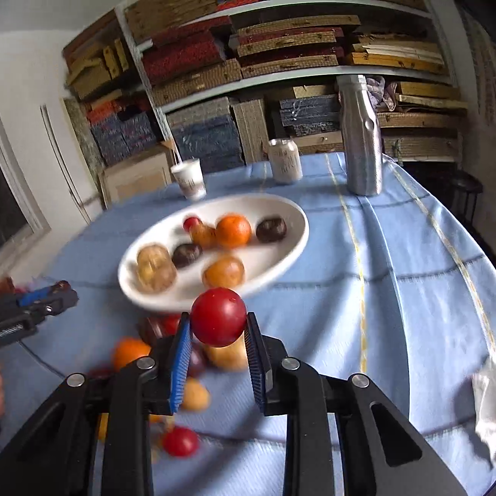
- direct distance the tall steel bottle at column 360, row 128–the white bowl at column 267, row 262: 269mm.
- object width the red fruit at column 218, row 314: 27mm.
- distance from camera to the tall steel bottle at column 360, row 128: 278mm.
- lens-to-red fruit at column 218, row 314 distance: 107mm.
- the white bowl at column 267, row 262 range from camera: 271mm.
